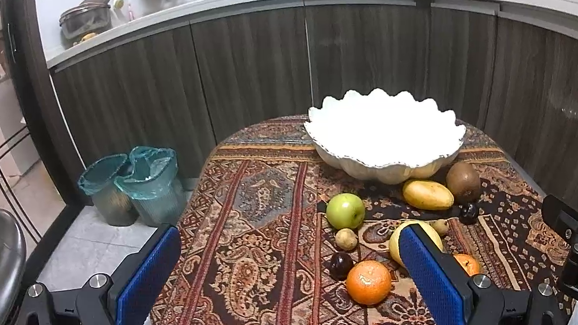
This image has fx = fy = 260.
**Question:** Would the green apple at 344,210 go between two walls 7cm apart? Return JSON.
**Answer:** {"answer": true}

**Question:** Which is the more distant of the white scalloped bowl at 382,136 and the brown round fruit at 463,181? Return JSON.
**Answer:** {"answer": "white scalloped bowl"}

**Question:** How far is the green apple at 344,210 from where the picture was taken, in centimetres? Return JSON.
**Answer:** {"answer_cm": 30.6}

